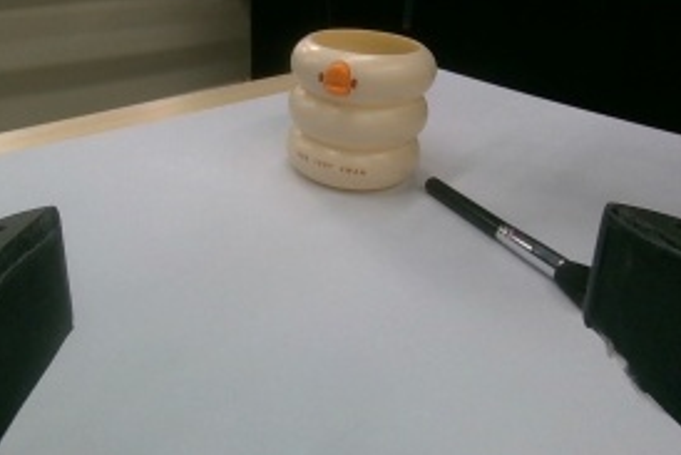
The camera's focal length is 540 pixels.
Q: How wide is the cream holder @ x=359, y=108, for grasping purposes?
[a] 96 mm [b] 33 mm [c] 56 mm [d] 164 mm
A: a
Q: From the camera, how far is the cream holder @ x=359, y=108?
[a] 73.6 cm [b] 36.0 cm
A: b
